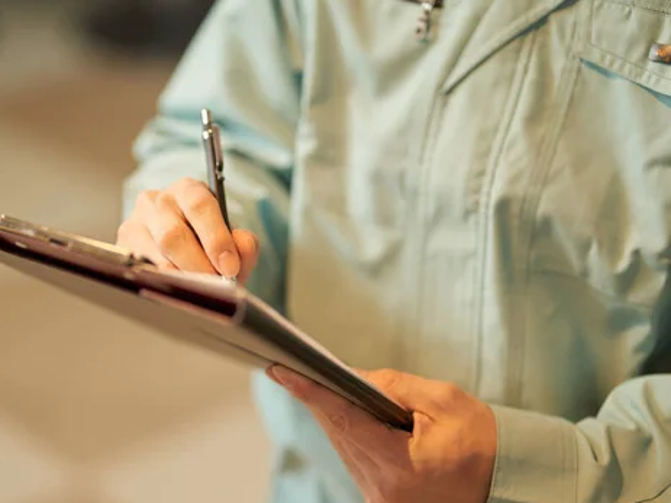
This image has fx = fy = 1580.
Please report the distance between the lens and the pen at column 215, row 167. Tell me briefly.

The depth is 91.6 centimeters.

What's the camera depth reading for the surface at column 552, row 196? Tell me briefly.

I'd say 91.7 centimeters.

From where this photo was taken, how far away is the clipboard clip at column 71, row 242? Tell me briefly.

Looks like 78.6 centimeters.

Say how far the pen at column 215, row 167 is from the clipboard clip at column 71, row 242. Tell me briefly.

Roughly 15.5 centimeters.

